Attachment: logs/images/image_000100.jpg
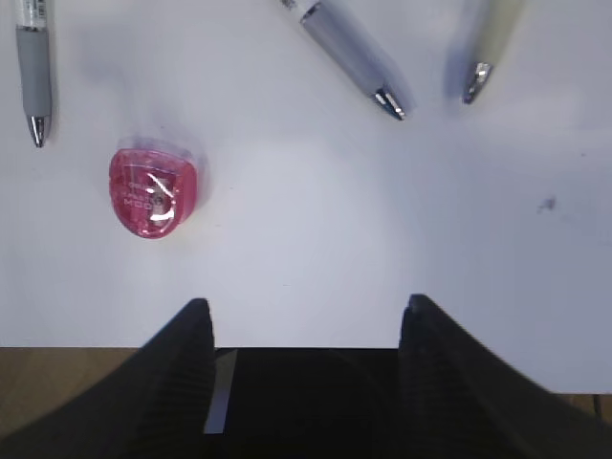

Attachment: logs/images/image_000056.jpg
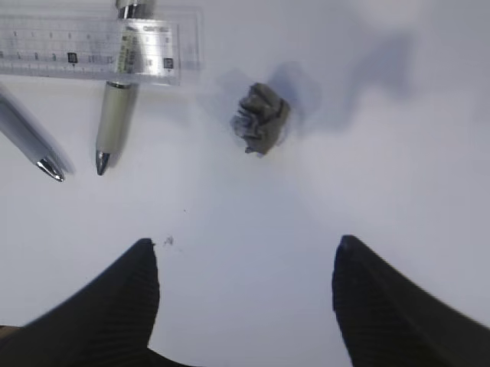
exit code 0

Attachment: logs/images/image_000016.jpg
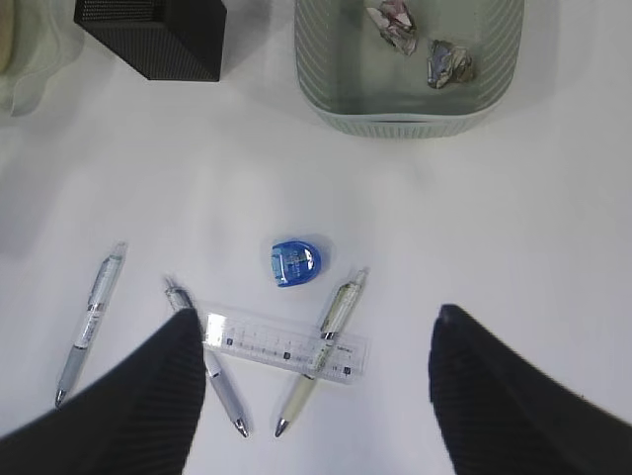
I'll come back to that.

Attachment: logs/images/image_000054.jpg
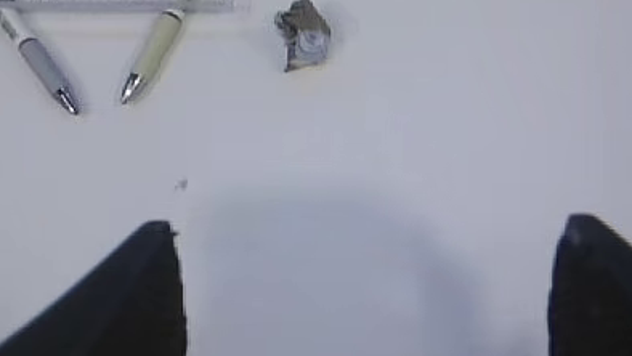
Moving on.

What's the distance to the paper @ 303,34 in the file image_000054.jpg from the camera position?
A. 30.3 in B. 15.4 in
B. 15.4 in
